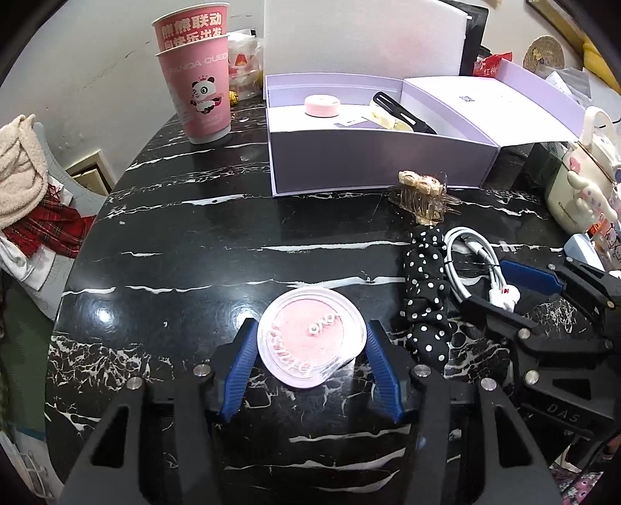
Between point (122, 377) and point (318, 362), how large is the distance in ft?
0.411

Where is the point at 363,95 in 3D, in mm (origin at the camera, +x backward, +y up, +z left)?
(-301, 264, -85)

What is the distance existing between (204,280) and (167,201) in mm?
104

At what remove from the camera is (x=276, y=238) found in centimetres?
16.3

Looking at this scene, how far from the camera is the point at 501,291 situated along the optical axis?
0.414 feet

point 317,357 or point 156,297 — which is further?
point 156,297

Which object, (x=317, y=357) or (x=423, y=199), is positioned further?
(x=423, y=199)

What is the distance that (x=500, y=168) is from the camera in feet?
0.811

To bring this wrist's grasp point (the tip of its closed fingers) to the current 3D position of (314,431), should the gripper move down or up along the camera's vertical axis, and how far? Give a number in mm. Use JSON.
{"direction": "down", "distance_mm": 48}

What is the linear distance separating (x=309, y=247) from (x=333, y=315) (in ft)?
0.180

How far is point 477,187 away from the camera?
0.682ft

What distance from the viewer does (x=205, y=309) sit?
13.2 centimetres

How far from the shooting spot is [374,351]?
99mm

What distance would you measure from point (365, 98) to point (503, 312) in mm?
356

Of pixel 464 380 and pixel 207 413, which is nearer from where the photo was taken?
pixel 207 413

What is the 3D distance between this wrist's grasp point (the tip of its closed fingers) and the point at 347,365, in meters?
0.031

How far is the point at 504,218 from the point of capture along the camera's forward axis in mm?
185

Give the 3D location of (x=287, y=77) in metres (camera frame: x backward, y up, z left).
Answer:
(-0.266, 0.266, 0.032)

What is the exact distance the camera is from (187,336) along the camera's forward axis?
12.2cm

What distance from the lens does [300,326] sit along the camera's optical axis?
118 millimetres

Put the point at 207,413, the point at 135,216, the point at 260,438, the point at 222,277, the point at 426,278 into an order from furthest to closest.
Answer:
the point at 135,216, the point at 222,277, the point at 426,278, the point at 260,438, the point at 207,413

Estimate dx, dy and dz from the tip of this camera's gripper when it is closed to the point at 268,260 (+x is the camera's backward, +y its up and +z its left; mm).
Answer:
(-22, 36, 26)

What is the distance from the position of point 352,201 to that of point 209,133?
0.640ft

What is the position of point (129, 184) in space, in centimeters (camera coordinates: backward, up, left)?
(-21.1, 9.2, 21.3)

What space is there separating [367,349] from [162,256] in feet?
0.500

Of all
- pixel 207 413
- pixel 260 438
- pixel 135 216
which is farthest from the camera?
pixel 135 216

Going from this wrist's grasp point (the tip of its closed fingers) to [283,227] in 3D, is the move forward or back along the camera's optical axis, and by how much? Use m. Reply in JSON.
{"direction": "forward", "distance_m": 0.037}
